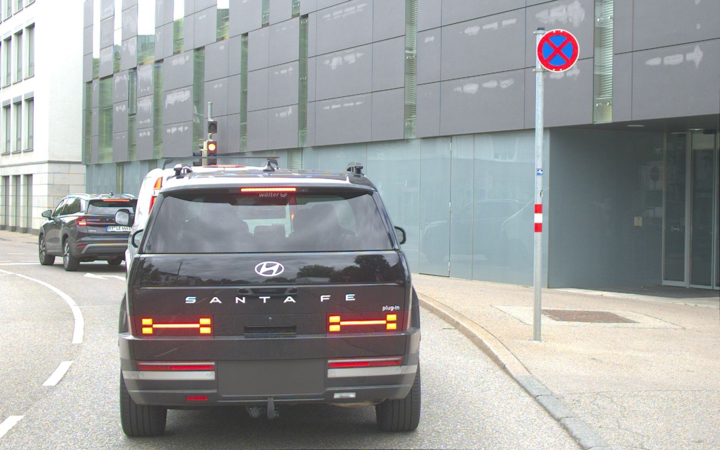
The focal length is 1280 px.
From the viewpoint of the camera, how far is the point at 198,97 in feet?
129

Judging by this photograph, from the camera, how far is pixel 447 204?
2562cm

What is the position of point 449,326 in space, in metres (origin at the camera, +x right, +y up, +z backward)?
(1.08, -1.23, -15.07)

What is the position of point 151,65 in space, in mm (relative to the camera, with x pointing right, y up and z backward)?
(-7082, 5282, -44191)

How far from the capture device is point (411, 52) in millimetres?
26774

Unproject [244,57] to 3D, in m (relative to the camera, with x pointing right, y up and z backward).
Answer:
(-3.13, 4.48, -35.60)

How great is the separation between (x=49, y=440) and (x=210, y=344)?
1.59 m

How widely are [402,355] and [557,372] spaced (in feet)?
12.3

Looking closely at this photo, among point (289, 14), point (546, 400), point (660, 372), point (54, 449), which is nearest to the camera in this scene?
point (54, 449)

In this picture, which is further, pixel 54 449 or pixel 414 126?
pixel 414 126

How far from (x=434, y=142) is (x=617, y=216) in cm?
483

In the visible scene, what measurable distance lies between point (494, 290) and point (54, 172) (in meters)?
40.3

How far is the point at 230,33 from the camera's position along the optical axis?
37.2 m

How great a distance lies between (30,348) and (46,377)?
241 cm

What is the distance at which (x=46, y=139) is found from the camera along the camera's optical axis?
5902cm

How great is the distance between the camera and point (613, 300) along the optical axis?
1941 centimetres

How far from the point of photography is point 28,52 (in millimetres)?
63645

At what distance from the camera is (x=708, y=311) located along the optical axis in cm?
1787

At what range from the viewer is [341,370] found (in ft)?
24.1

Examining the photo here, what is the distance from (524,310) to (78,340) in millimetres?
5622

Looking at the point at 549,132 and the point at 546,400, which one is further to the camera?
the point at 549,132

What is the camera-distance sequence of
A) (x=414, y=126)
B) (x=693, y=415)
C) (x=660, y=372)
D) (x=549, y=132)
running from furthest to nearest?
1. (x=414, y=126)
2. (x=549, y=132)
3. (x=660, y=372)
4. (x=693, y=415)
